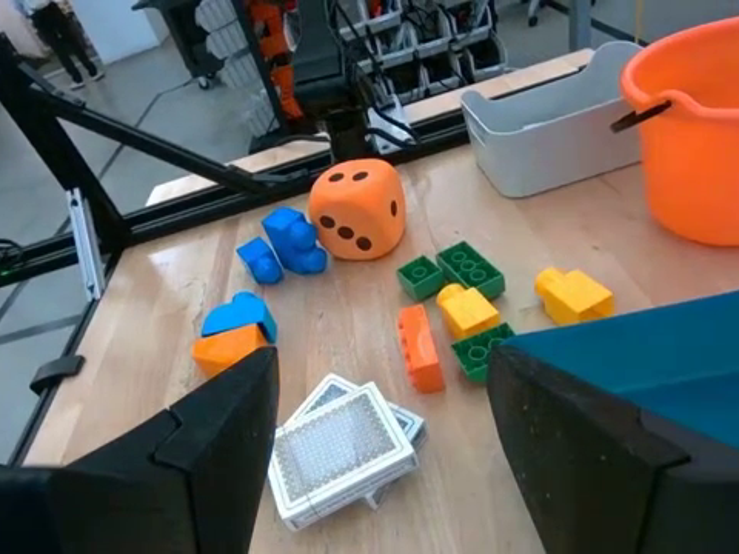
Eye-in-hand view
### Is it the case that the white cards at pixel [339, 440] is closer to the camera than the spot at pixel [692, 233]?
Yes

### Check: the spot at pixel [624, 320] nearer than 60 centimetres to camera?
Yes

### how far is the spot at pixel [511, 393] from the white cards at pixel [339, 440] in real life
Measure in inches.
Around 9.9 inches

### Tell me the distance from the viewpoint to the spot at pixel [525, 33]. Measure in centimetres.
Around 333.2 centimetres

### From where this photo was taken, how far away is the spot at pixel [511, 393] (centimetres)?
Around 9.4 centimetres

